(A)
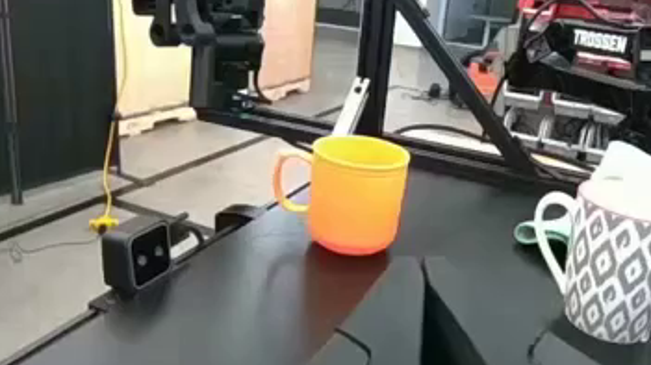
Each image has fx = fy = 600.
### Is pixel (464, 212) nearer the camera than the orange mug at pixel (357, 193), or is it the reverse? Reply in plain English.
The orange mug at pixel (357, 193).

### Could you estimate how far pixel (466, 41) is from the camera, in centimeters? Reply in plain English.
It's roughly 465.9 centimeters from the lens.

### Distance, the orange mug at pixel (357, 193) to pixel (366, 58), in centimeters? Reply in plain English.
33.6 centimeters or so.

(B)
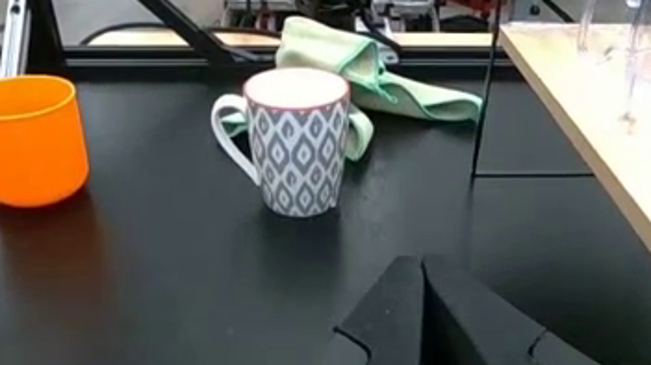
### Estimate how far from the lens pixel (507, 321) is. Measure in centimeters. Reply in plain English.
About 7.4 centimeters from the camera.

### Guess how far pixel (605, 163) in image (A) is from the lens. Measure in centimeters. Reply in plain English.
Looks like 60.0 centimeters.

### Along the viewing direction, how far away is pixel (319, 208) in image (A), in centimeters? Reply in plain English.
Close to 52.7 centimeters.

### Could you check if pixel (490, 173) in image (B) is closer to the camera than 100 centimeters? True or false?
True.

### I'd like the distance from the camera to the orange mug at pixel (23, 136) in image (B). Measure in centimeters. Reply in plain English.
Around 47.6 centimeters.

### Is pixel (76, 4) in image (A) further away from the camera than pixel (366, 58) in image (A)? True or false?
True.

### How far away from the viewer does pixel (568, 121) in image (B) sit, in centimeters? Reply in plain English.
I'd estimate 34.5 centimeters.

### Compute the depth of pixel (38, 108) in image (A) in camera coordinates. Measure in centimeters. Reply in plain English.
The camera is 255.2 centimeters from pixel (38, 108) in image (A).

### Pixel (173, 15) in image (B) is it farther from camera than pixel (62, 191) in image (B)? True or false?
True.

